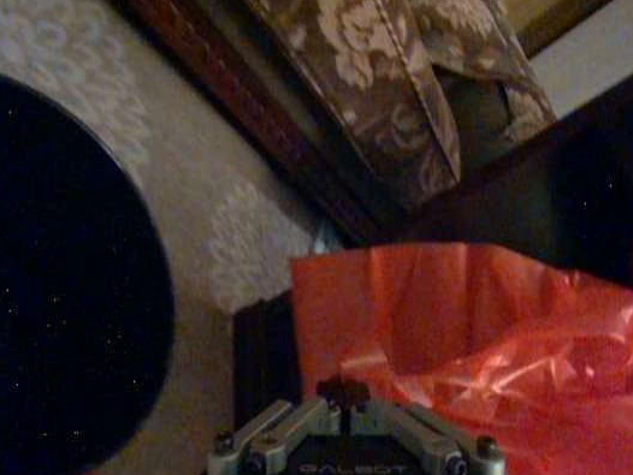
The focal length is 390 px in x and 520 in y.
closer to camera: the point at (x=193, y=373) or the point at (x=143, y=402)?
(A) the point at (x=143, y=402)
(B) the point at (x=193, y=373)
A
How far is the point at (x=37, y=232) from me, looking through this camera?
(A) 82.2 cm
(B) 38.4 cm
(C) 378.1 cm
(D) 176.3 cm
B
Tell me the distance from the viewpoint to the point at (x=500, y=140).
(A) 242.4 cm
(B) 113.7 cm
B
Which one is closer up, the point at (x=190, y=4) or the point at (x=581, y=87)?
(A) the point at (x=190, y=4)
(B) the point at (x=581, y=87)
A
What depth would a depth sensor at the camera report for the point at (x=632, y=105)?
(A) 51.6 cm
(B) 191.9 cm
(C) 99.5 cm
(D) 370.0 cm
A
